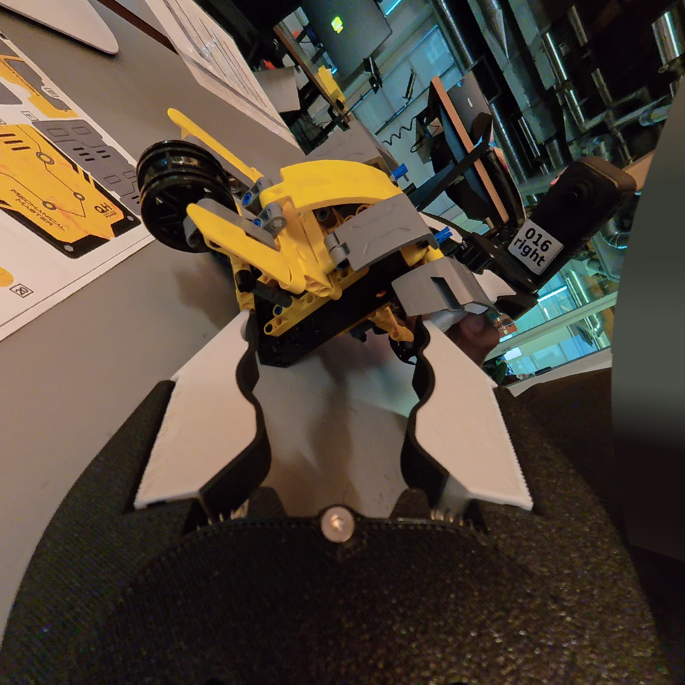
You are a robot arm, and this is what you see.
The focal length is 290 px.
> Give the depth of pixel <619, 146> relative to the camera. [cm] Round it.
roughly 295 centimetres
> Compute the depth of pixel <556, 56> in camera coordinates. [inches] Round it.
roughly 124 inches
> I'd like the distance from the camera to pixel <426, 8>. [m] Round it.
roughly 4.56 metres
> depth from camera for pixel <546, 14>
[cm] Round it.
roughly 310 centimetres
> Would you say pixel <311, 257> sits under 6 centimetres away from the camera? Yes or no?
no
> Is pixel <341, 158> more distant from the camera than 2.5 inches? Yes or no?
yes
